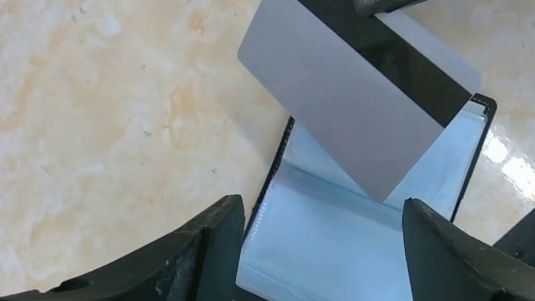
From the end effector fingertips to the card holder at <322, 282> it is 9cm.
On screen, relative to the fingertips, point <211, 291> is lower.
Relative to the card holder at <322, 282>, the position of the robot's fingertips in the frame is higher.
